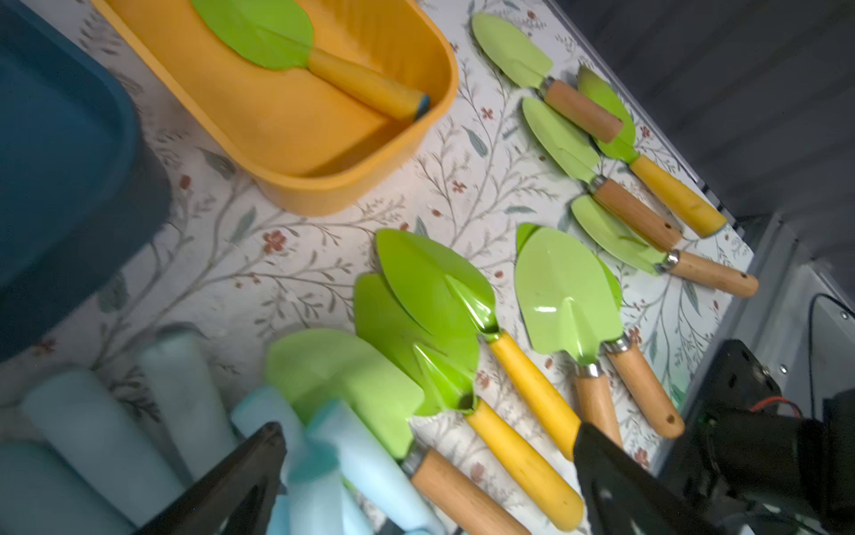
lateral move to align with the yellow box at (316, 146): 8.6 cm left
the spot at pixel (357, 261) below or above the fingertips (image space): above
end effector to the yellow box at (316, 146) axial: 18.5 cm
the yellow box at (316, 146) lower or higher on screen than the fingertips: higher
